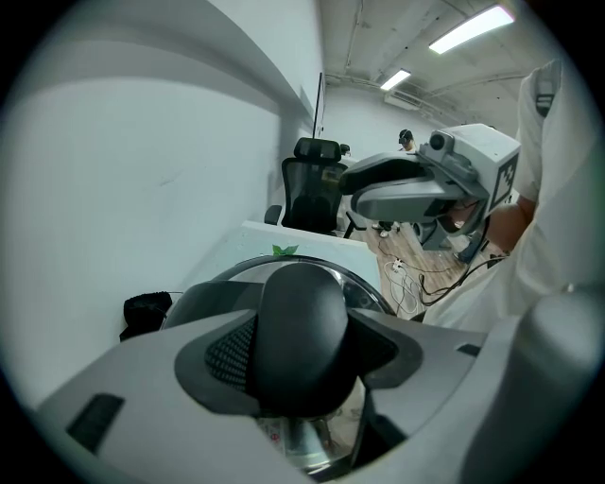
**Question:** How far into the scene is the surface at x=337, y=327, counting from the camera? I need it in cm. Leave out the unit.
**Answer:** 9.3

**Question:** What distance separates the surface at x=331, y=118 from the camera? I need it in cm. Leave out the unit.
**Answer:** 349.2

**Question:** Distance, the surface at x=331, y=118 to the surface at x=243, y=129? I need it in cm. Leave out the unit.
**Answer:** 443.5

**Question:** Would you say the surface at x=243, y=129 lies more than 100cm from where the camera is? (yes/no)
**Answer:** No

